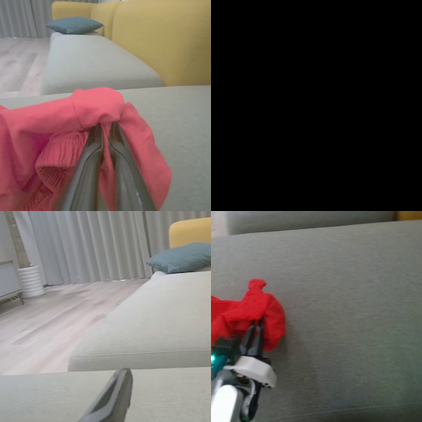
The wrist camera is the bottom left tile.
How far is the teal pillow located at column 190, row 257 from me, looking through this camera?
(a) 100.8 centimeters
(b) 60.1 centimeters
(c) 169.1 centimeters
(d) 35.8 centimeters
(c) 169.1 centimeters

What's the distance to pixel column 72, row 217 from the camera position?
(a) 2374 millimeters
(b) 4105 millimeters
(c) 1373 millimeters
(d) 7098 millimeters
(b) 4105 millimeters

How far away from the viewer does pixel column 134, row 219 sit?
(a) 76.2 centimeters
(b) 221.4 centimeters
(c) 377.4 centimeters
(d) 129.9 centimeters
(c) 377.4 centimeters

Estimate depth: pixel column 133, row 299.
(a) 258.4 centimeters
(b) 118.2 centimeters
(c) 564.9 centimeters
(b) 118.2 centimeters

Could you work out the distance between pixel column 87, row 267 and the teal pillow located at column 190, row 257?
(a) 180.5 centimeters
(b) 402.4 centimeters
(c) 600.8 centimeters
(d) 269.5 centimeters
(d) 269.5 centimeters

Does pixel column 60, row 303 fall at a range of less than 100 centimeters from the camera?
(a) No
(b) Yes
(a) No

